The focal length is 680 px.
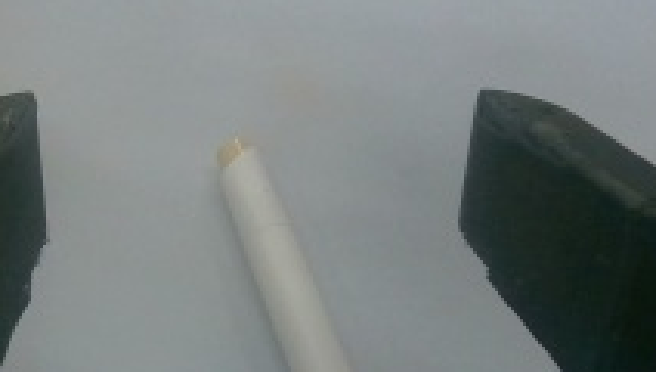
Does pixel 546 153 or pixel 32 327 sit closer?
pixel 546 153

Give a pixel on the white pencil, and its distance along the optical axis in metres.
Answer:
[307, 336], 0.162 metres

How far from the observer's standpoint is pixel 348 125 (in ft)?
0.634

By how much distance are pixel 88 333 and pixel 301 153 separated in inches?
2.92

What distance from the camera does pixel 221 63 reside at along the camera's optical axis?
20.3 cm

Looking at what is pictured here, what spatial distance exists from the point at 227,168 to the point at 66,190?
4.7 centimetres

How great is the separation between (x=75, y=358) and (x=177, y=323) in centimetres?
2.6

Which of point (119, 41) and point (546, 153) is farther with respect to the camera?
point (119, 41)

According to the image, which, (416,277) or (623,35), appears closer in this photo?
(416,277)

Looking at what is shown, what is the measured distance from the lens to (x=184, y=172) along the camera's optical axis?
0.185 metres

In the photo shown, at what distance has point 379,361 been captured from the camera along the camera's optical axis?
0.163 metres

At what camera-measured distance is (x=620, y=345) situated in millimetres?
82

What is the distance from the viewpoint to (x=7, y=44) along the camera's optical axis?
206 millimetres

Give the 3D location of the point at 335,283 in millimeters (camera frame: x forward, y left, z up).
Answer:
(171, -1, -24)

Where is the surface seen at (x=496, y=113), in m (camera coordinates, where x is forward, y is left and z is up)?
(0.099, -0.023, 0.010)

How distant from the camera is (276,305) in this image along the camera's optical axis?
6.49 inches

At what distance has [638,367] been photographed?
0.273ft

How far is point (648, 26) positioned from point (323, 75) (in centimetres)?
9.5
